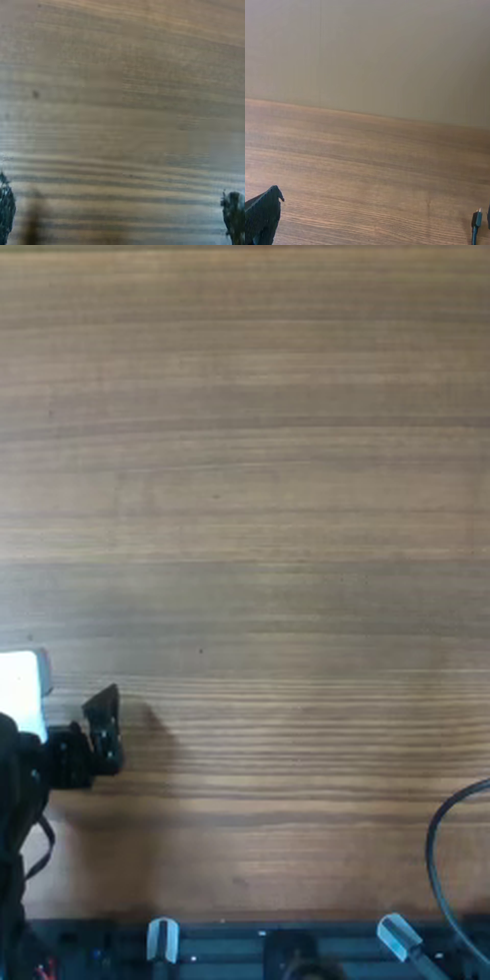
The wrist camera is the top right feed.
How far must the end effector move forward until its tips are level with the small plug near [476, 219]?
6.1 inches
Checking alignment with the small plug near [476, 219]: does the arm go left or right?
right
